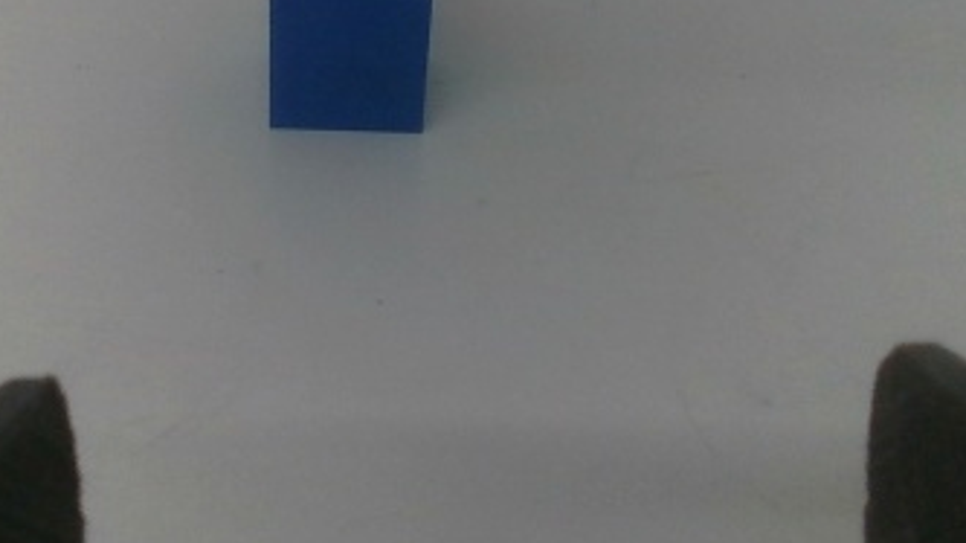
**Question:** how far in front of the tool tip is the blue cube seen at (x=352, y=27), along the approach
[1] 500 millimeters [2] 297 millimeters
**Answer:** 2

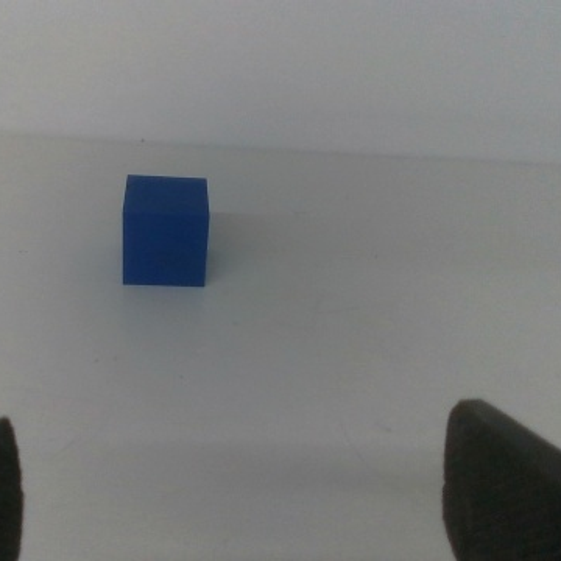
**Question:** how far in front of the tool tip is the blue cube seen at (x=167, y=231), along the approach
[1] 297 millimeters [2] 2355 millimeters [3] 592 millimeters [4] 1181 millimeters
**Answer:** 1

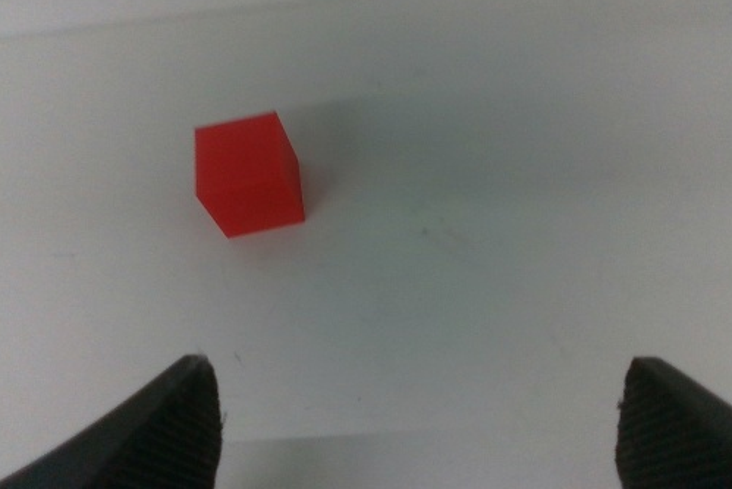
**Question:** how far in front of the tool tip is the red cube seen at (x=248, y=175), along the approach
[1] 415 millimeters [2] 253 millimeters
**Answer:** 2

